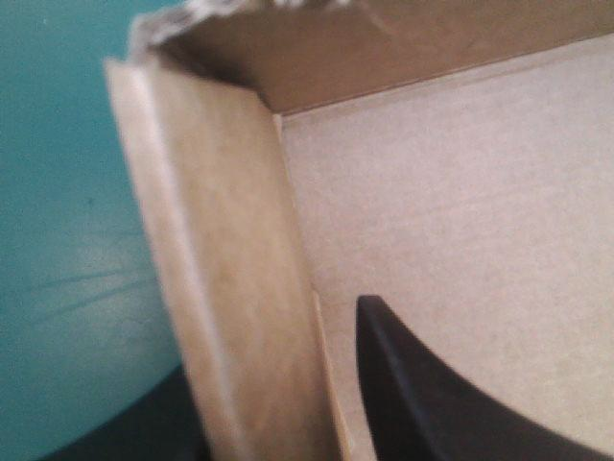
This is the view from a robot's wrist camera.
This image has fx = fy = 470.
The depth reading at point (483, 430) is 6.4 centimeters.
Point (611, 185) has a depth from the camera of 14.0 centimeters.
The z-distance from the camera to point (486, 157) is 13.9 centimeters.
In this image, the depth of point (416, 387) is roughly 7.7 centimeters.
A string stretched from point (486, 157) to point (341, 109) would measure 4.5 centimeters.
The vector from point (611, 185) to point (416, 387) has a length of 10.2 centimeters.
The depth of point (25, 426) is 16.5 centimeters.
